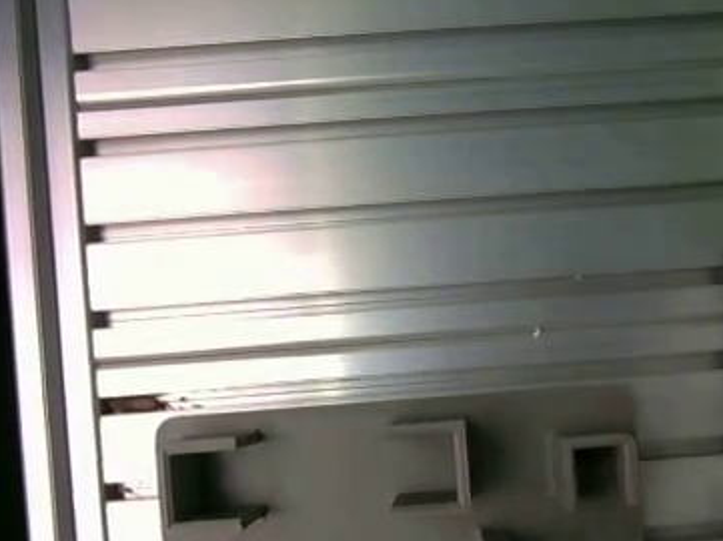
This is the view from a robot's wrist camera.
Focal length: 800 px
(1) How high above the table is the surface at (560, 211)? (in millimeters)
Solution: 0
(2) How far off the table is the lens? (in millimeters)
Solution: 367
